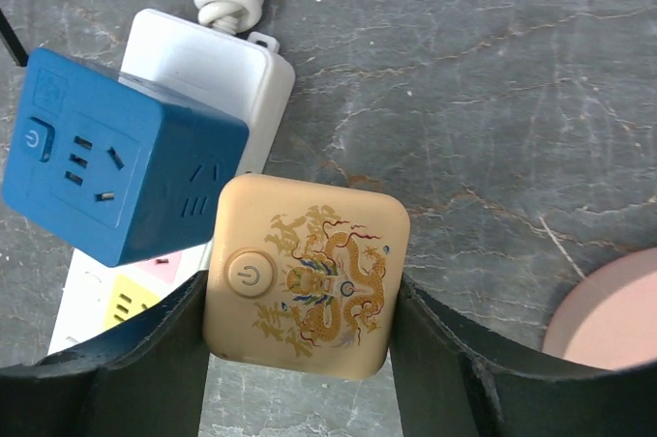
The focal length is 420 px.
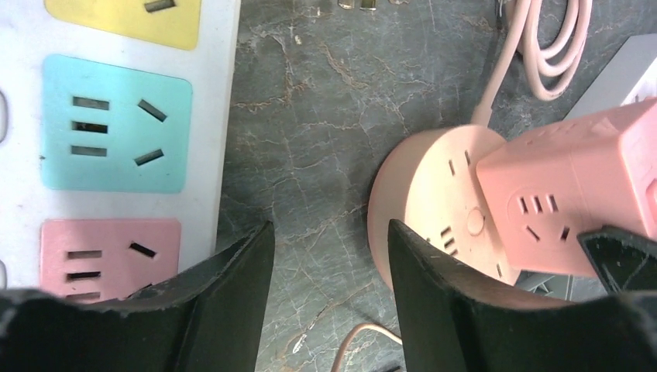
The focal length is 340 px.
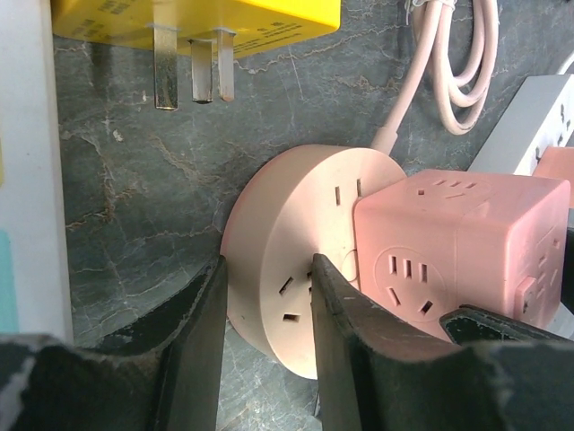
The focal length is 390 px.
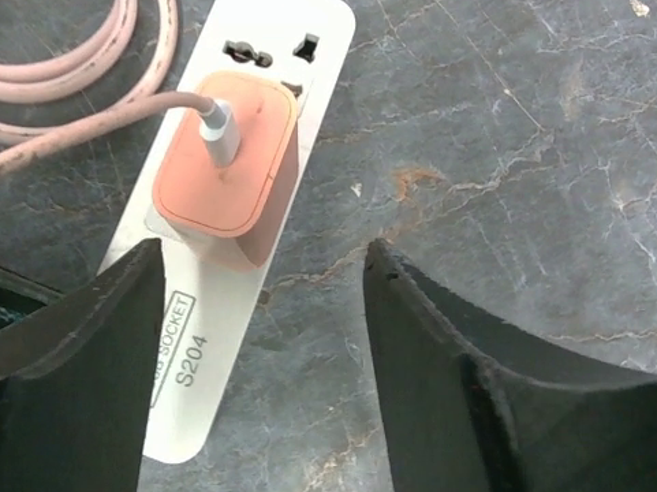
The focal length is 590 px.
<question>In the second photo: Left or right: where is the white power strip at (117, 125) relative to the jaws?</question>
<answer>left</answer>
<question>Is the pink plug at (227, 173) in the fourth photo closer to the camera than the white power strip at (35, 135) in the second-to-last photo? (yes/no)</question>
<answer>no</answer>
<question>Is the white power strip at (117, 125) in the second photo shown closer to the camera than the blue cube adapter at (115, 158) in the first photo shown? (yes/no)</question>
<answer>yes</answer>
